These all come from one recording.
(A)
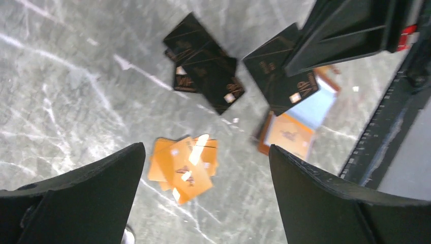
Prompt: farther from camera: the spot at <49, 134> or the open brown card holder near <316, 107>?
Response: the open brown card holder near <316, 107>

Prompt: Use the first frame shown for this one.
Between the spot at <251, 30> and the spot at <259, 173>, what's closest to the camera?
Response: the spot at <251, 30>

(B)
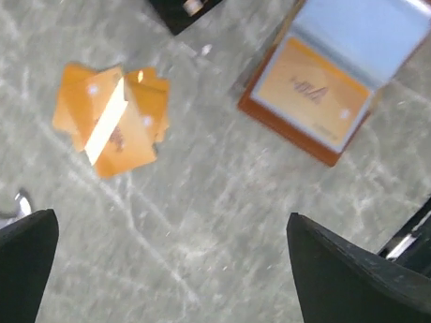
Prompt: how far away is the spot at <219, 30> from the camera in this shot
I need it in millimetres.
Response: 329 mm

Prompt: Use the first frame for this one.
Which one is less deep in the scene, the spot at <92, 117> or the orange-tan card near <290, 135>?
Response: the spot at <92, 117>

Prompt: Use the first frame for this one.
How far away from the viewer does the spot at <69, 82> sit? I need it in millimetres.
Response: 236 mm

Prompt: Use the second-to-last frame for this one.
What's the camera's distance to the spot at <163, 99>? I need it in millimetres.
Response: 276 mm

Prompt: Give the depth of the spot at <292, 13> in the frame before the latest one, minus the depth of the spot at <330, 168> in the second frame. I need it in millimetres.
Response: -59 mm

